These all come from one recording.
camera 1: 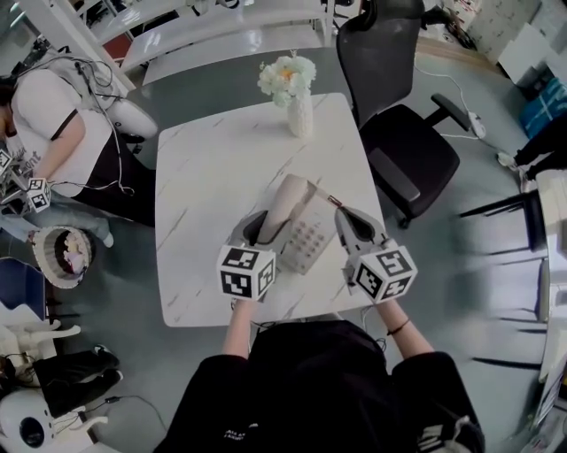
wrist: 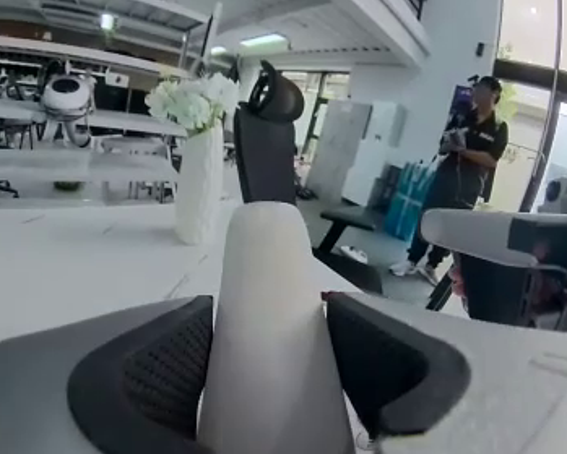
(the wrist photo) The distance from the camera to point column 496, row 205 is 2.62 metres.
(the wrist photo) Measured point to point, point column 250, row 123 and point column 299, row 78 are 4.87 metres apart.
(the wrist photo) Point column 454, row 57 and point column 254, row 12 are 3.06 metres apart.
